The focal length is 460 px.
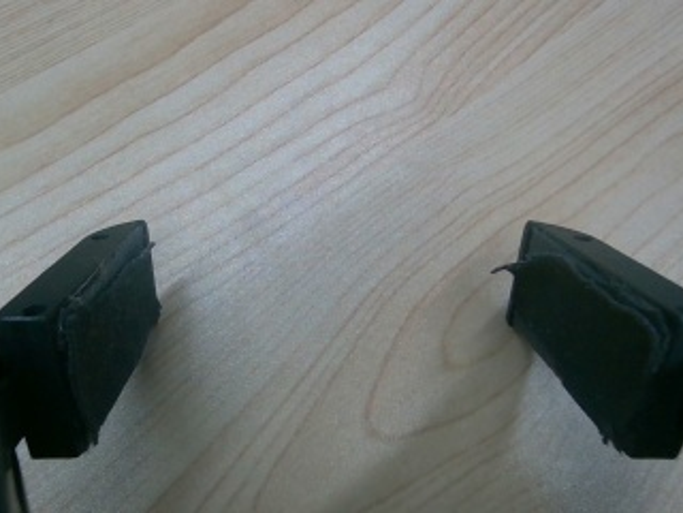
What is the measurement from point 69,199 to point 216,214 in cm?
3.7

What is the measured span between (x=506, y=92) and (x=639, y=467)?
0.316ft

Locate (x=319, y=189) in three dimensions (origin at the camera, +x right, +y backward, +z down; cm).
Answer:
(-0.6, -11.6, -1.7)

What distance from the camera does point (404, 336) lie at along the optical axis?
0.335 ft

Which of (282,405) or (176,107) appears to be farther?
(176,107)

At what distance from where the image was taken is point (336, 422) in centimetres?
9.3

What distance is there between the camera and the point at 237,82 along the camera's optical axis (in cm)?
13.0

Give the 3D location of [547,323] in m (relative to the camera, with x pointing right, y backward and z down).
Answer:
(0.037, -0.086, 0.012)

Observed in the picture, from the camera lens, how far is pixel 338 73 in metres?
0.134

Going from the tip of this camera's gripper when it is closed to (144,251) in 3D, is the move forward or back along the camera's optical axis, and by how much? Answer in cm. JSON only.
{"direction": "back", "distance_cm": 2.8}

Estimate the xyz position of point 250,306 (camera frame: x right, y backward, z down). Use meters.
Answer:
(-0.020, -0.102, 0.011)

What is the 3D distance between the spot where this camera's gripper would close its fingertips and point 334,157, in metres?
0.029

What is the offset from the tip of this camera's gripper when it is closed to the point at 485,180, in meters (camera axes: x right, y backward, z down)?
(0.037, -0.009, -0.021)

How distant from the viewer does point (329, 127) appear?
12.5 cm

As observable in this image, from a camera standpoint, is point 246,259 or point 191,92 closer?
point 246,259

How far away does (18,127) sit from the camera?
117 mm

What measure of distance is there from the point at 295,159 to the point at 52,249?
0.063m

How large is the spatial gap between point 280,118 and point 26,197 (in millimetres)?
68

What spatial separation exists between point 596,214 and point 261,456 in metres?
0.096

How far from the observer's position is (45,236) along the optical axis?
0.343 ft

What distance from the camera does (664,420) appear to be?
2.62 inches

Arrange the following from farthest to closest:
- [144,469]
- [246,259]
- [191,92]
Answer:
[191,92]
[246,259]
[144,469]

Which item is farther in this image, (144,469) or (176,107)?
(176,107)

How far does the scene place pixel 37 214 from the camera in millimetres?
107

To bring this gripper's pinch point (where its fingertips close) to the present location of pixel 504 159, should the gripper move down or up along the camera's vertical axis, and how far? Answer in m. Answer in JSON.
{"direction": "up", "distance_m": 0.027}

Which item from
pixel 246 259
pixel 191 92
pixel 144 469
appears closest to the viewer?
pixel 144 469

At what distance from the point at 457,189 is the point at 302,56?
0.061 m
